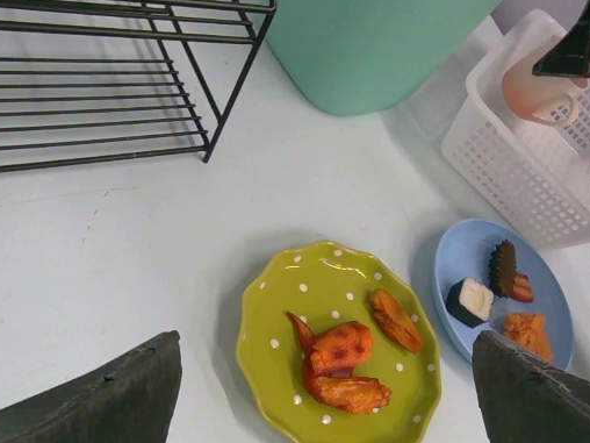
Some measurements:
Q: In this image, which is closer: the blue plate seen at (469, 241) or the green plate seen at (318, 279)?
A: The green plate.
Q: is the green plate seen at (318, 279) thinner than 42 centimetres across
(Y/N)
A: Y.
